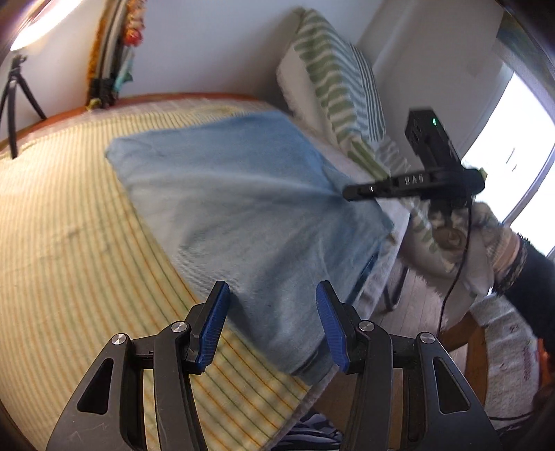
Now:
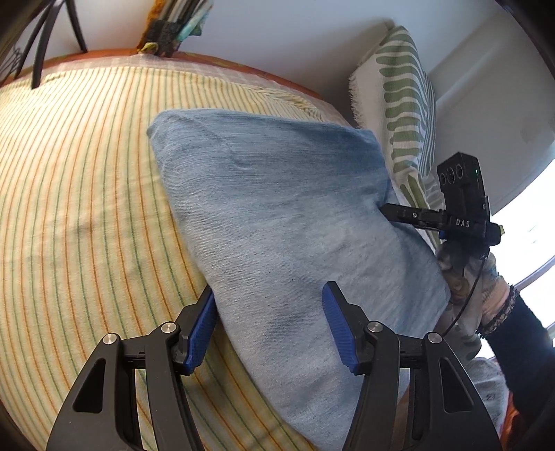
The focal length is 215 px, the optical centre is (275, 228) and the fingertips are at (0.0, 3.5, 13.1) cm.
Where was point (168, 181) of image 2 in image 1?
[130, 194]
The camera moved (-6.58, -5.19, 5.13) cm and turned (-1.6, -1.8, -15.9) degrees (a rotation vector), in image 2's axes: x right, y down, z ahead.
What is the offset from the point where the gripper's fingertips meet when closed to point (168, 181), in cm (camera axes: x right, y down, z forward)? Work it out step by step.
In image 1: (130, 194)
Lens distortion: too large to triangulate
Depth by eye ≈ 11.6 cm
Right of the camera ≈ -6.5 cm
Down from the camera ≈ -2.8 cm
Offset = (right, down, depth) - fingertips = (-6.5, -2.8, 11.6) - (0.0, 3.5, 13.1) = (-6.5, -6.3, -1.5) cm
Would the fingertips close on that exact spot? no
